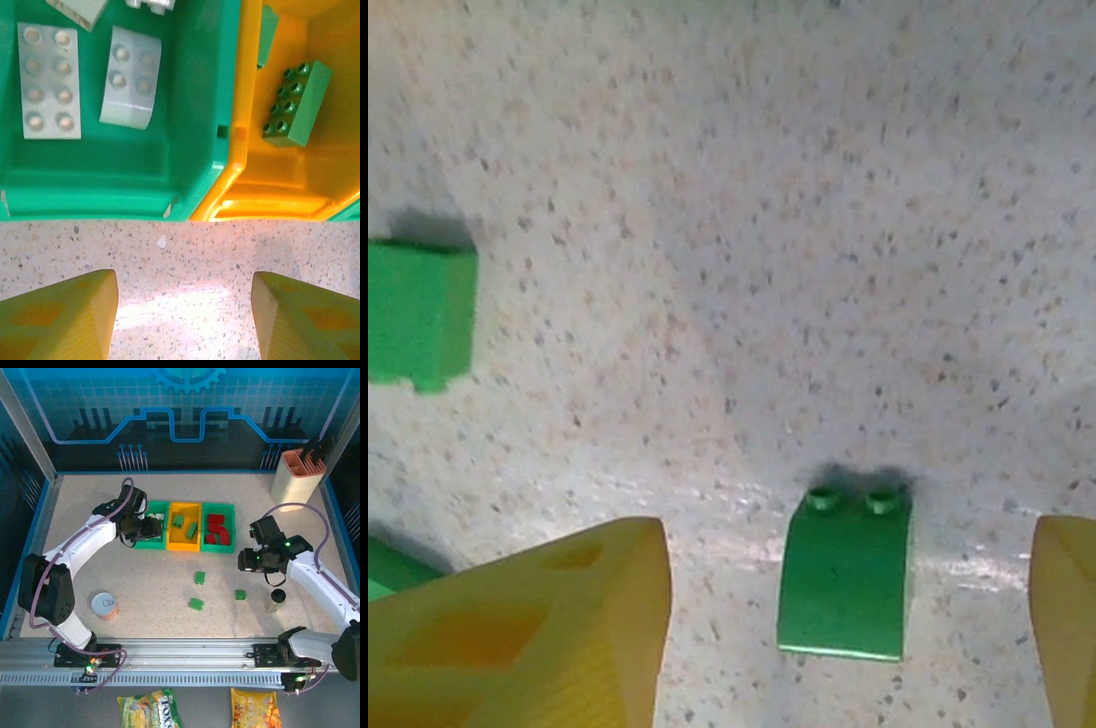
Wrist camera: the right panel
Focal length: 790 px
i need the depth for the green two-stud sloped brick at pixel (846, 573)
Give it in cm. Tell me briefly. 19.9 centimeters.
